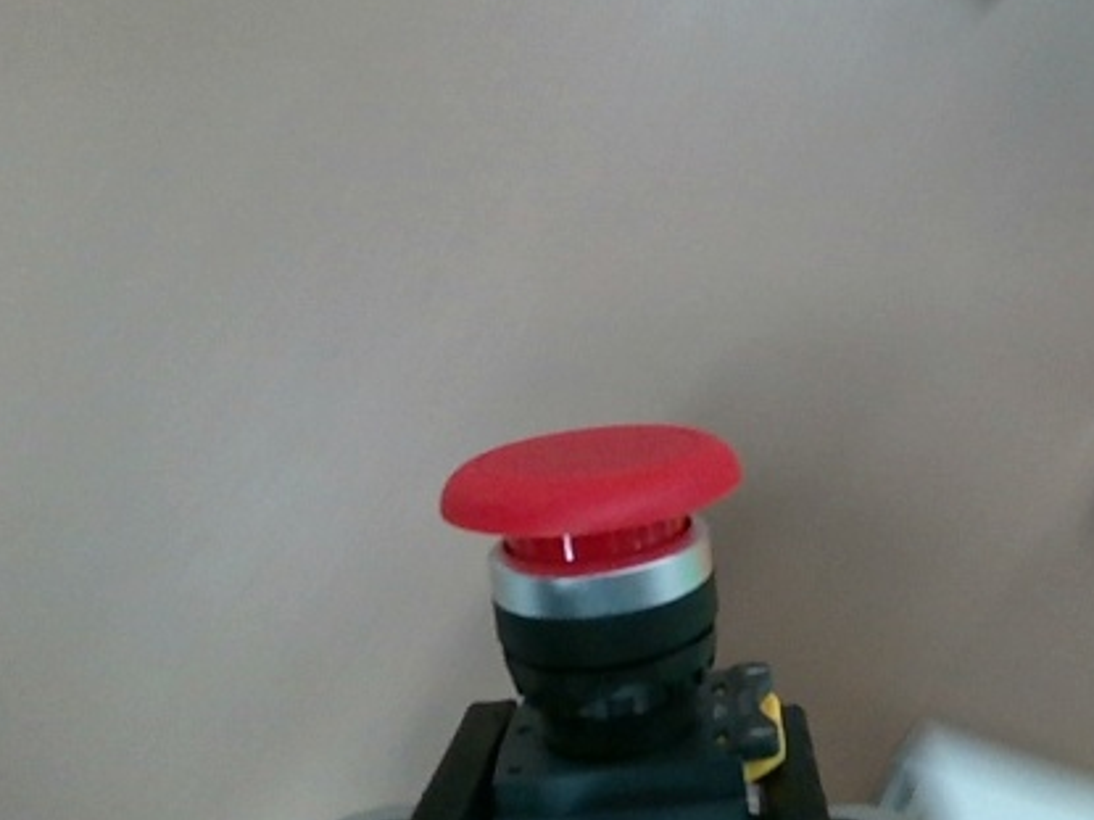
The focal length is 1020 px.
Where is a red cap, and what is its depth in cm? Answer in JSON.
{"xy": [591, 486], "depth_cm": 13.1}
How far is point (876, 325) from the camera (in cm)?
37.1
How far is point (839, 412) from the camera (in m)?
0.378
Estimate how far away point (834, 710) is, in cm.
40.6
